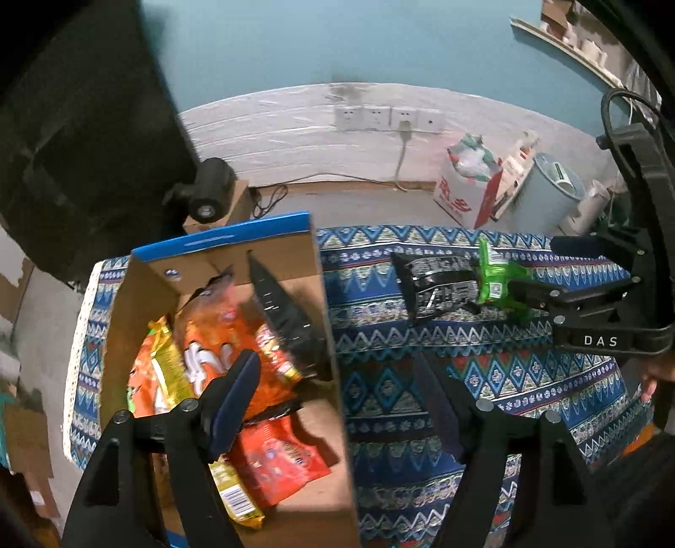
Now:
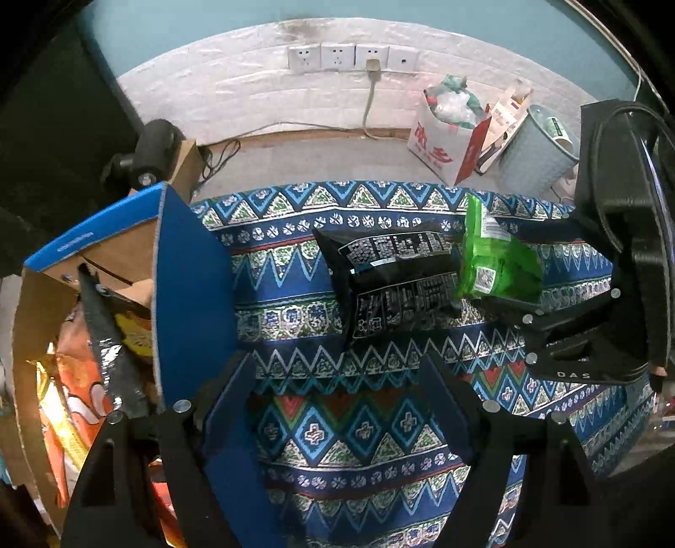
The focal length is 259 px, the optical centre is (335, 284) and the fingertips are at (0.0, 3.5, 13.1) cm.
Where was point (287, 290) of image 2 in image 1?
[368, 293]
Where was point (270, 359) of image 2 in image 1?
[356, 338]
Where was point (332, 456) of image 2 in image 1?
[401, 404]
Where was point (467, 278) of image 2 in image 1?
[483, 289]
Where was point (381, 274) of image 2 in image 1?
[431, 279]
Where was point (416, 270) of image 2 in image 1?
[452, 278]
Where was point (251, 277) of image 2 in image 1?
[340, 285]
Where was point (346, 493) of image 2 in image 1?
[410, 435]
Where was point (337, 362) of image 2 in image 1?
[404, 337]
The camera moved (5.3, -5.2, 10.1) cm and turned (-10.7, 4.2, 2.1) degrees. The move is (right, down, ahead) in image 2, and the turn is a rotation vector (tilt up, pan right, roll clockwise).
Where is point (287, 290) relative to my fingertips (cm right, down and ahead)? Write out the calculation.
In image 1: (368, 293)
Lens distortion: small
Corrected for the turn = (368, 293) rotated by (10.7, -4.2, -2.1) degrees = (348, 244)
Parallax in x = 348 - 287 = 61 px
Pixels from centre = 348 - 335 = 13 px
Depth = (focal length * move right - pixels from centre * move ahead) / parallax = (259 * 5.3 - 13 * 10.1) / 61 = (1372.7 - 131.3) / 61 = 1241.4 / 61 = 20.4 cm
Right of the camera = (x - centre x) * depth / focal length = (287 - 335) * 20.4 / 259 = -3.8 cm
Down from the camera = (y - centre y) * depth / focal length = (290 - 284) * 20.4 / 259 = 0.5 cm
Offset = (right, down, depth) - fingertips = (-3.8, 0.5, 20.4) - (0.0, 3.5, 13.1) = (-3.8, -3.0, 7.3) cm
Between the fingers? no
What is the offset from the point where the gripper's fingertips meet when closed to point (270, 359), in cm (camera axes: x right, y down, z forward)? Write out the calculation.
In image 1: (356, 338)
Lens distortion: small
Corrected for the turn = (356, 338) rotated by (10.7, -4.2, -2.1) degrees = (338, 288)
Parallax in y = 288 - 359 = -71 px
Pixels from centre = 288 - 284 = 4 px
Depth = (focal length * move down - pixels from centre * move ahead) / parallax = (259 * (-5.2) - 4 * 10.1) / (-71) = (-1346.8 - 40.4) / (-71) = -1387.2 / (-71) = 19.5 cm
Right of the camera ~ -5.2 cm
Down from the camera ~ 6.0 cm
Offset = (right, down, depth) - fingertips = (-5.2, 6.0, 19.5) - (0.0, 3.5, 13.1) = (-5.2, 2.5, 6.4) cm
Between the fingers? no
